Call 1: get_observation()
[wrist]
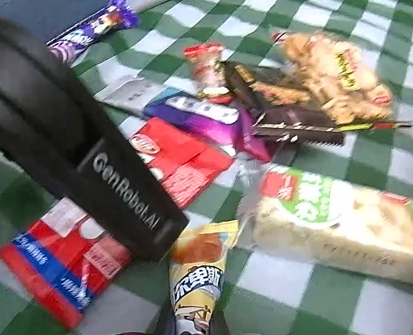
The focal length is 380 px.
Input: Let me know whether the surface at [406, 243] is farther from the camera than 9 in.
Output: No.
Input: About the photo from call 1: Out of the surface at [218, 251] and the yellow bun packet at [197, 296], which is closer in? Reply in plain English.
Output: The yellow bun packet at [197, 296] sits closer.
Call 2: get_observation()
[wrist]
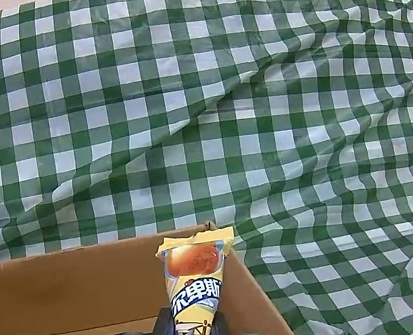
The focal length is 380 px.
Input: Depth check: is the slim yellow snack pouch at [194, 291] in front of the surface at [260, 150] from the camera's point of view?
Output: Yes.
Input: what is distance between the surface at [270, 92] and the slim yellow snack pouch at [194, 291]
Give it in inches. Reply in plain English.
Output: roughly 20.6 in
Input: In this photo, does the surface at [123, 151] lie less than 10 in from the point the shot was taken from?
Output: No.
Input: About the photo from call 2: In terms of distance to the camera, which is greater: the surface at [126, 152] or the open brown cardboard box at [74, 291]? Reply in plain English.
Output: The surface at [126, 152] is deeper.
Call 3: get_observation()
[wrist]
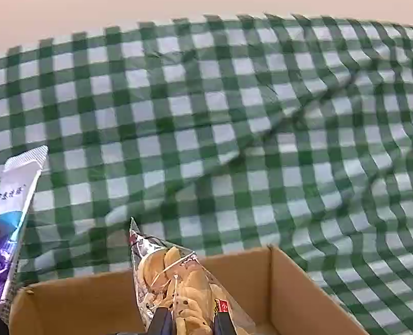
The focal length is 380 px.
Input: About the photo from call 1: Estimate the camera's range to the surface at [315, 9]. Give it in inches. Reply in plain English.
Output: Close to 15.3 in.
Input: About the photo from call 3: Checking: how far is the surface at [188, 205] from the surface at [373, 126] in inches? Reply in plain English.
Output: About 15.0 in apart.
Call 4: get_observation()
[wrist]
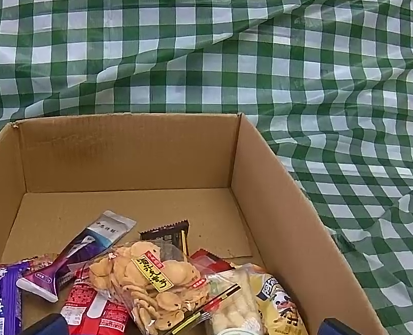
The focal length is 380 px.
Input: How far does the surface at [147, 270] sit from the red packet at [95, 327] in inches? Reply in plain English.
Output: I'd say 2.4 in.
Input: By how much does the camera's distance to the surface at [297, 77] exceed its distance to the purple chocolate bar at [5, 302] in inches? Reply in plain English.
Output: Looks like 16.0 in.
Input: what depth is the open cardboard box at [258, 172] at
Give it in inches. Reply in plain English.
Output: It's about 15.6 in away.
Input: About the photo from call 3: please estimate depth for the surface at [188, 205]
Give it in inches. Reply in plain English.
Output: 24.3 in from the camera.
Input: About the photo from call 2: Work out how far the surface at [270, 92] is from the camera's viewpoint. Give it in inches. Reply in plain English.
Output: Somewhere near 24.3 in.
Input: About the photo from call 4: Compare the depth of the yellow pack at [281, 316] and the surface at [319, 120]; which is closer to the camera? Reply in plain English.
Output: The yellow pack at [281, 316] is the nearer one.
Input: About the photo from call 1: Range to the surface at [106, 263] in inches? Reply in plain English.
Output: Depth: 7.2 in.
